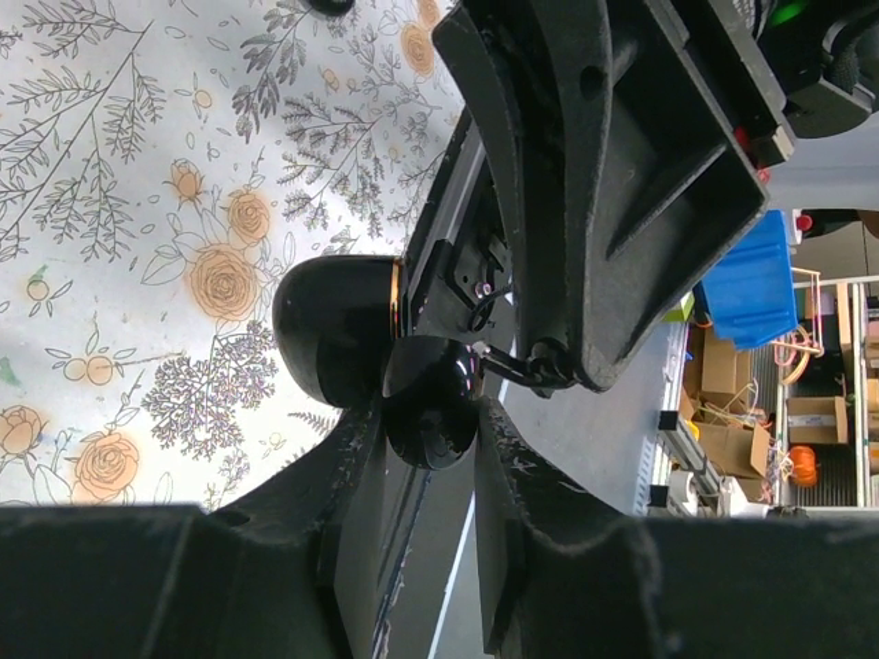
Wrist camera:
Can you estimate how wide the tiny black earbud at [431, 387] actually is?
1.9 centimetres

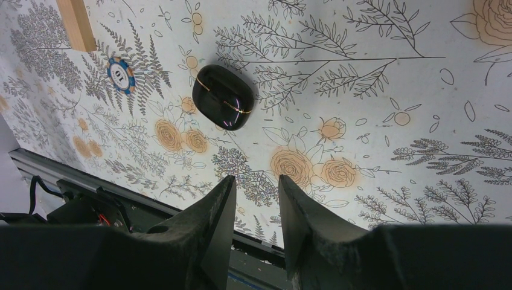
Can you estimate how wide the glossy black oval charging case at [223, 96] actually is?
5.2 centimetres

